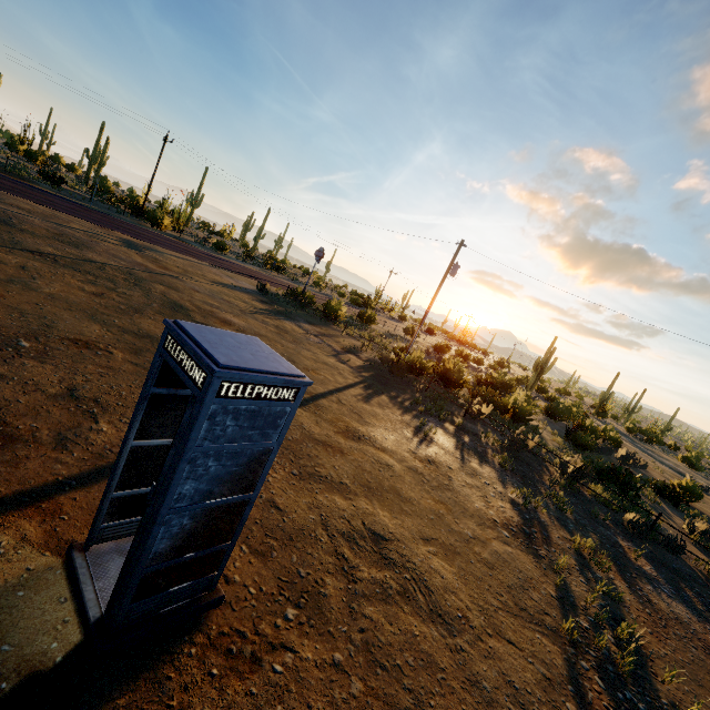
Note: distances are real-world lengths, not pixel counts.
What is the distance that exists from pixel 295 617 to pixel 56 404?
4902mm

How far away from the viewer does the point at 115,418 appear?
19.5ft

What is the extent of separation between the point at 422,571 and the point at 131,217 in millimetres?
37955

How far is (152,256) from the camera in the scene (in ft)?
64.7

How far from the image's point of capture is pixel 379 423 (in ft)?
37.6

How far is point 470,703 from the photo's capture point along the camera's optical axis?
403 centimetres

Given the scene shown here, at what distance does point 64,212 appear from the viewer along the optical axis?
19766 millimetres

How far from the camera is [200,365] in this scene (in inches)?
108

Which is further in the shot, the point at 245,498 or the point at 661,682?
the point at 661,682

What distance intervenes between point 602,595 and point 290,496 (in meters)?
7.23

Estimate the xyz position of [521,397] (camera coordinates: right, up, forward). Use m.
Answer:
(10.16, -2.60, 21.61)

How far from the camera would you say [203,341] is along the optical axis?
2965 mm

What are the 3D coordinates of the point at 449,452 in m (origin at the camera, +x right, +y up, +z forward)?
(3.18, -3.25, 11.90)

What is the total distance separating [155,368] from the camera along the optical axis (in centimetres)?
323

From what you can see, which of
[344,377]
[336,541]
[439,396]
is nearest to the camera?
[336,541]

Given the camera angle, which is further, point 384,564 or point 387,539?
point 387,539

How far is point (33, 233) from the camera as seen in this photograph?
1397 cm

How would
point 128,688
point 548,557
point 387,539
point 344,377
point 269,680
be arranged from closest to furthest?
point 128,688 → point 269,680 → point 387,539 → point 548,557 → point 344,377

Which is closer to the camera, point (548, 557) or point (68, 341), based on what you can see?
point (68, 341)

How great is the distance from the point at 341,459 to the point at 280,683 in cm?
478

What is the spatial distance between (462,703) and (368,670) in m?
1.14

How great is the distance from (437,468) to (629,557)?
6154mm

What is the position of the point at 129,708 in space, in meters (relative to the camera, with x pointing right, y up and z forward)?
(-1.76, -2.75, 2.76)
